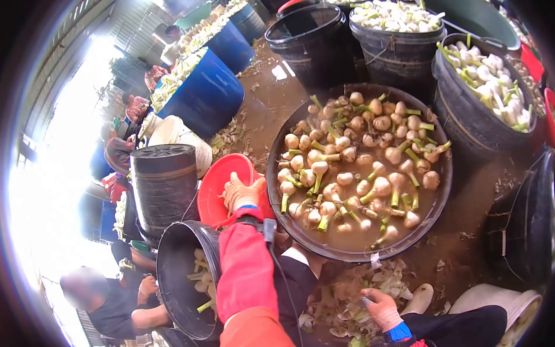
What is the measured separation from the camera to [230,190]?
0.490 m

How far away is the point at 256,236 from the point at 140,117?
327.7cm

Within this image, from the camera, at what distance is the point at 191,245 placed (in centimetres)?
54.0

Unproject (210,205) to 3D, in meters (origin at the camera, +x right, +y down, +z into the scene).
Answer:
(-0.275, 0.129, 0.699)

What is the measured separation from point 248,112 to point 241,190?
0.827 m

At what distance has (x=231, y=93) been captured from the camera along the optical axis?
3.606 feet

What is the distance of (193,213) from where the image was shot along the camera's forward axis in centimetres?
69.9

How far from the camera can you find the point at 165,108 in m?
0.935

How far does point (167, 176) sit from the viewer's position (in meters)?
0.569

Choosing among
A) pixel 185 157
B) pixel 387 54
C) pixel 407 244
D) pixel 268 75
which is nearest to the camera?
pixel 407 244

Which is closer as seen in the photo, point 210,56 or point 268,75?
point 210,56

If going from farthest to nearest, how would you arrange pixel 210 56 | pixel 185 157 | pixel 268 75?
pixel 268 75 > pixel 210 56 > pixel 185 157

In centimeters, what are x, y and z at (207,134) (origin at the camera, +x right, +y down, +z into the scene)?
(-51.0, -27.9, 123.2)

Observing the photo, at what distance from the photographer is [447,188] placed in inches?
12.70

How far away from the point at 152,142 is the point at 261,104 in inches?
29.51

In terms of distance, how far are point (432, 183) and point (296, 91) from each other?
890 millimetres

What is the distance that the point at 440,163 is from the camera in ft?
1.258

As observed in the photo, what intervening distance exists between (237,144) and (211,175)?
16.41 inches

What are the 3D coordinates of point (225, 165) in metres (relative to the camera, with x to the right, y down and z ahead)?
(-0.197, -0.030, 0.674)

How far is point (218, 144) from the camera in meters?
1.164

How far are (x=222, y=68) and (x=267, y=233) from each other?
3.657 feet

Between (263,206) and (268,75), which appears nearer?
(263,206)

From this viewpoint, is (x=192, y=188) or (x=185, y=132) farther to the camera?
(x=185, y=132)
